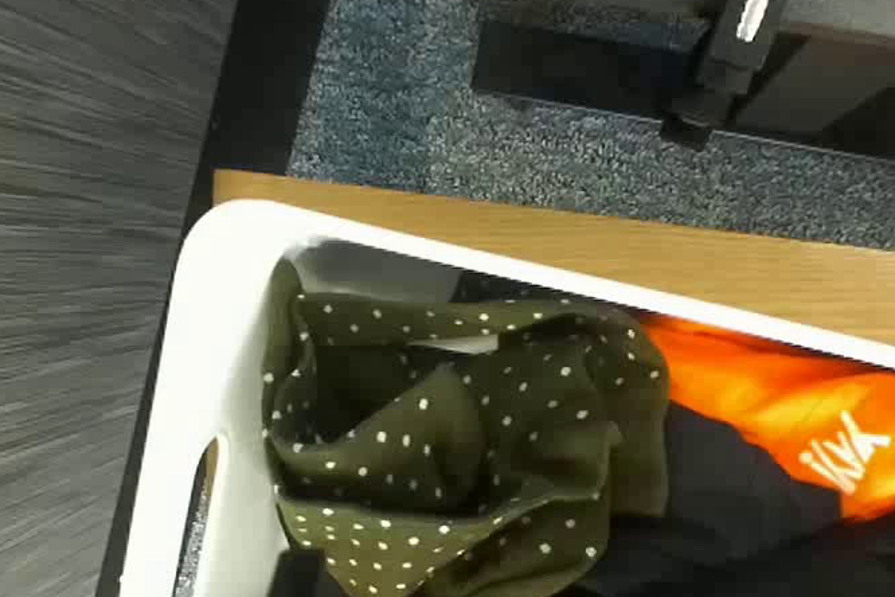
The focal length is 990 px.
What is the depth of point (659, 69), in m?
1.088
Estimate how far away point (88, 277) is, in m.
0.823
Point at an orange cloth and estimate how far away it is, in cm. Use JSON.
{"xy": [835, 414], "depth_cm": 39.7}
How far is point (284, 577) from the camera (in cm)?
14.5
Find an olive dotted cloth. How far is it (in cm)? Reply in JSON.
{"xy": [472, 443], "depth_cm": 40.6}
